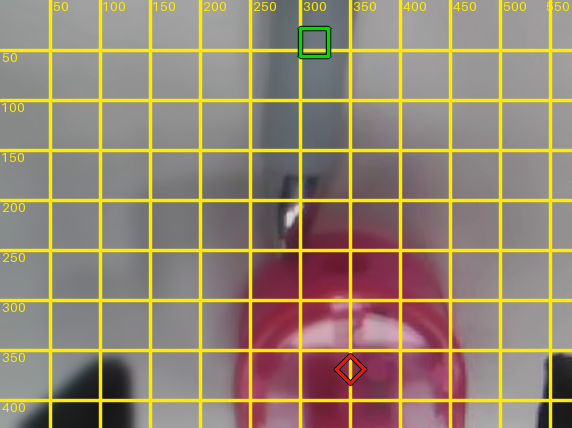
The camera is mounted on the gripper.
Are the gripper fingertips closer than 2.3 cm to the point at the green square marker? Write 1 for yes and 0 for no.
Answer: 0
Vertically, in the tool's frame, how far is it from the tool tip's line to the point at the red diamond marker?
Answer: About 0.9 cm up.
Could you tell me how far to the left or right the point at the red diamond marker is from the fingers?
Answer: Looks like 0.2 cm right.
